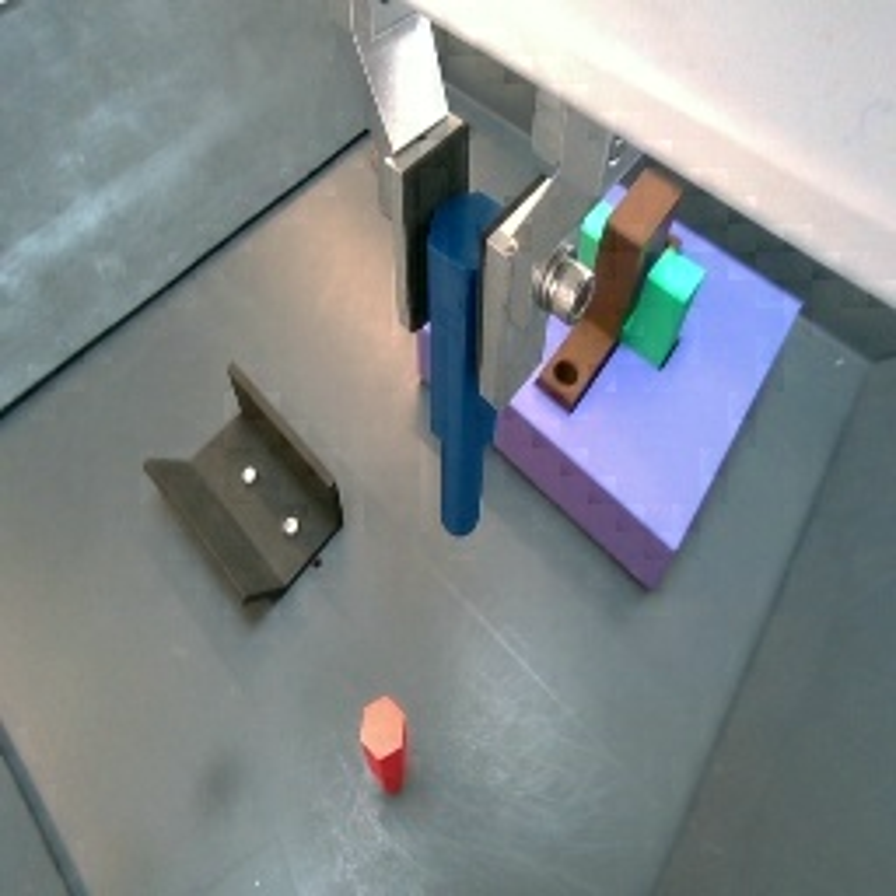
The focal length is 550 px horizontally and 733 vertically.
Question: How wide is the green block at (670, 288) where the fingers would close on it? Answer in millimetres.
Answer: 31 millimetres

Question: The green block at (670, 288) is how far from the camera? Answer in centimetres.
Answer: 38.4 centimetres

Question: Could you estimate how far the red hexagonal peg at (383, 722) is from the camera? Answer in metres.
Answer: 0.264 metres

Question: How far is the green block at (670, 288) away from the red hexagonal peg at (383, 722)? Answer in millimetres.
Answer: 291 millimetres

